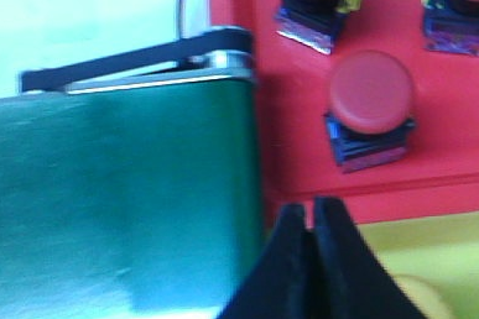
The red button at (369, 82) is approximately 35 millimetres in width.
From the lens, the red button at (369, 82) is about 260 millimetres away.
